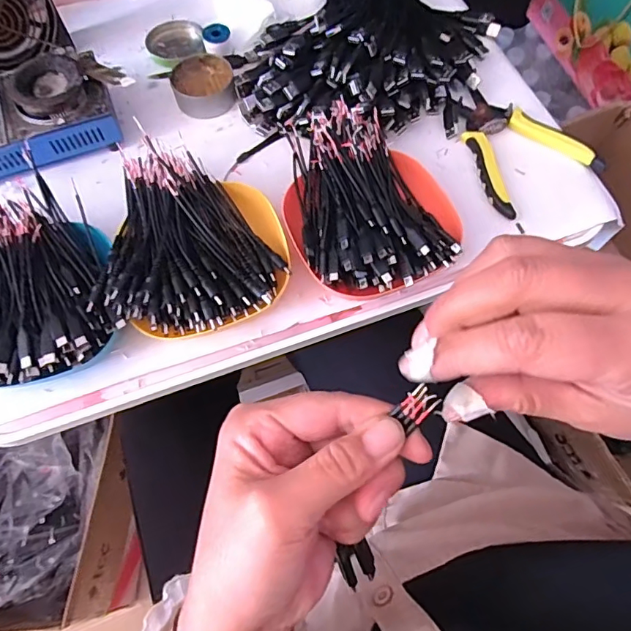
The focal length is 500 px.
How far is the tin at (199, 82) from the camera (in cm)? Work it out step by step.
Edge pixels: (170, 86), (234, 86)
Physical size across the view ≈ 6.7 cm
Size in the image = 234 - 170 = 64 px
Distance = focal length * physical size / size in the image = 500 * 6.7 / 64 = 52.3 cm
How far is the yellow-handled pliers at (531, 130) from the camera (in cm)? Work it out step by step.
Edge pixels: (466, 121), (516, 214)
Physical size across the view ≈ 10.2 cm
Size in the image = sqrt((516 - 466)^2 + (214 - 121)^2) = 106 px
Distance = focal length * physical size / size in the image = 500 * 10.2 / 106 = 48.1 cm
